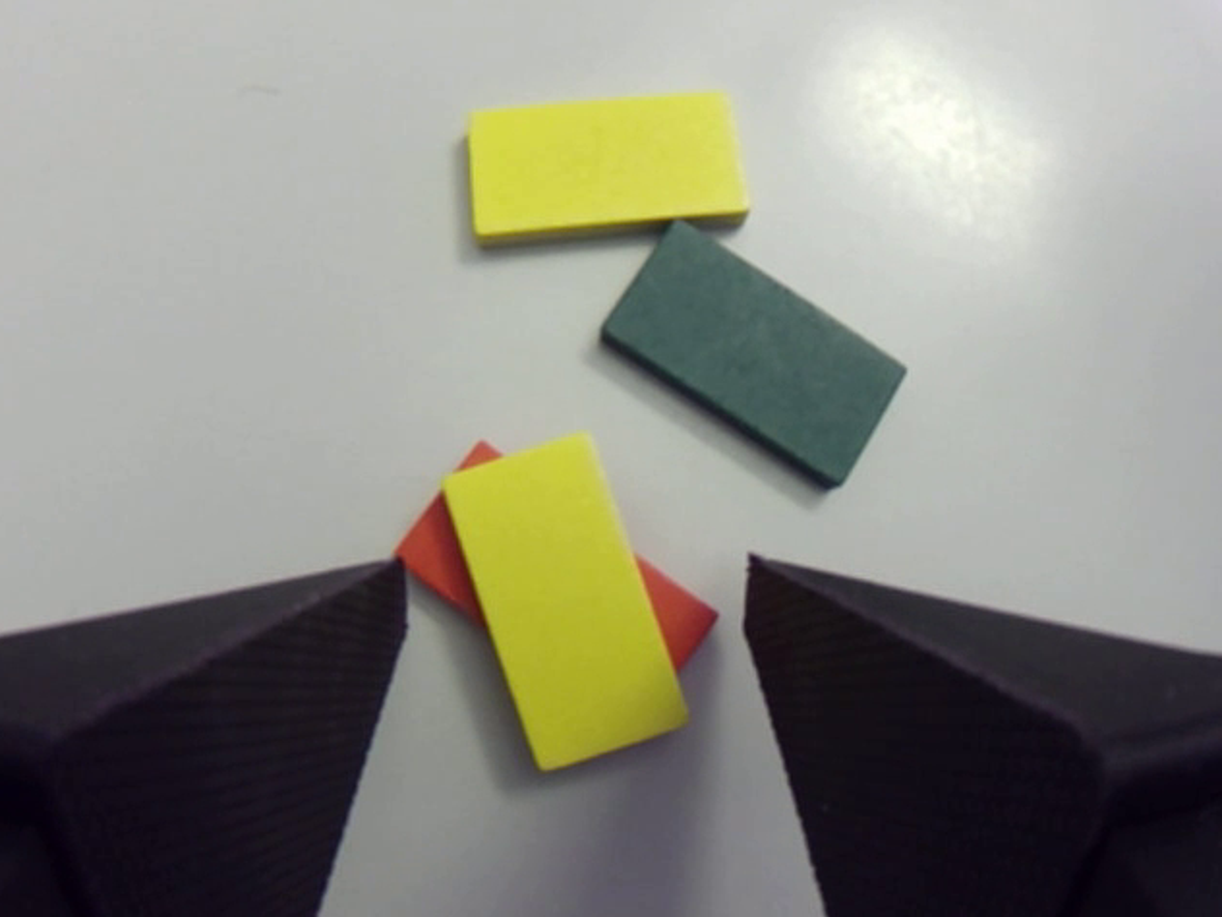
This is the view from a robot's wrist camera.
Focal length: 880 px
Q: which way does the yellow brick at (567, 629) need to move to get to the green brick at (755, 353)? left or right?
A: Right
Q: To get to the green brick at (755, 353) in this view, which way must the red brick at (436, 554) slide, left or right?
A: Right
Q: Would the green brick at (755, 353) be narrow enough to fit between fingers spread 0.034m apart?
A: Yes
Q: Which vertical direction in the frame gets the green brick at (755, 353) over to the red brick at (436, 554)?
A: Down
